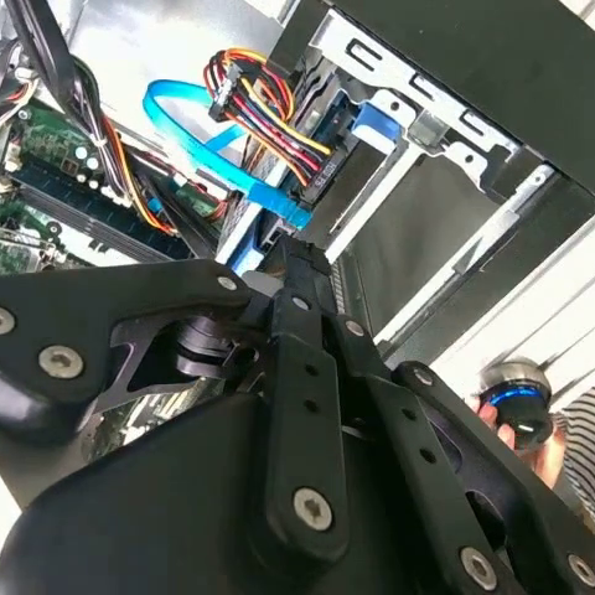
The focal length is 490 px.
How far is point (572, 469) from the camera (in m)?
0.754
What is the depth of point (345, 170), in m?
0.197
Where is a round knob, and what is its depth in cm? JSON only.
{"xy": [520, 403], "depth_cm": 42.5}
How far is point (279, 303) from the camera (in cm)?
12.0
